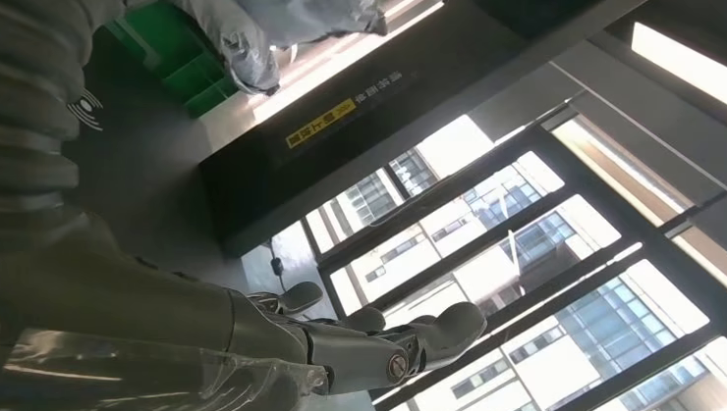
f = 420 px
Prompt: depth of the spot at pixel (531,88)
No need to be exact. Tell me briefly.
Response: Around 3.3 m.

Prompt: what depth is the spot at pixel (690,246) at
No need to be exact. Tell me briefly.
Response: Somewhere near 2.6 m.

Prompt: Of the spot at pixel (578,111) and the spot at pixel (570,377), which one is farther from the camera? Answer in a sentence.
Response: The spot at pixel (578,111) is the more distant one.

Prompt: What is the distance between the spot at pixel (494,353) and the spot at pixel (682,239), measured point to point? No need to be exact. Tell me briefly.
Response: Estimated: 1.4 m.

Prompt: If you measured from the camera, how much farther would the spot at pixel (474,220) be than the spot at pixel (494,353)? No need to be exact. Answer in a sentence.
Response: The spot at pixel (474,220) sits 0.5 m further back.

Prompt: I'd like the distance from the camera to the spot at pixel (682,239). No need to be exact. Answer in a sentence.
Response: The spot at pixel (682,239) sits about 2.6 m away.

